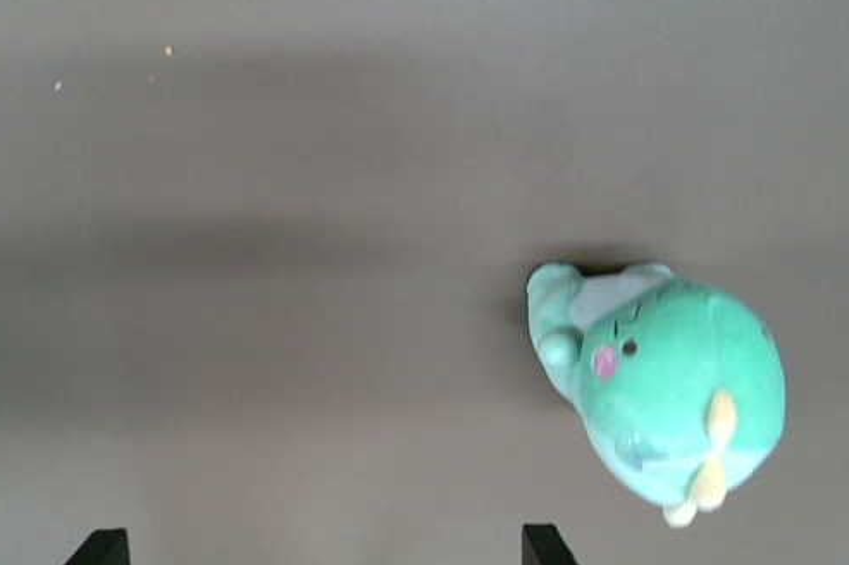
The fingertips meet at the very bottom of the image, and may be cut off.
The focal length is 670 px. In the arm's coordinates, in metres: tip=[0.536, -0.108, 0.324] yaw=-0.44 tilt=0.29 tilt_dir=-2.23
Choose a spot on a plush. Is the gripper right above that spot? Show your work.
Plush: pixel (667, 366)
Going straight down, the gripper lands at: (380, 196)
Error right in the picture ~ 0.147 m
Error up in the picture ~ -0.043 m
Picture right, in the arm's axes = (cos(yaw), sin(yaw)) = (cos(-0.44), sin(-0.44)) = (0.905, -0.426)
Picture up, in the arm's axes = (-sin(yaw), cos(yaw)) = (0.426, 0.905)
Move = error right * picture right + error up * picture up = 0.147 * (0.905, -0.426) + (-0.043) * (0.426, 0.905) = (0.115, -0.102) m
Goal = tip + move = (0.536, -0.108) + (0.115, -0.102) = (0.651, -0.210) m
Distance to move = sqrt(0.115**2 + (-0.102)**2) = 0.154 m
Lined up (within 0.02 m)? 0.154 >= 0.02, so no
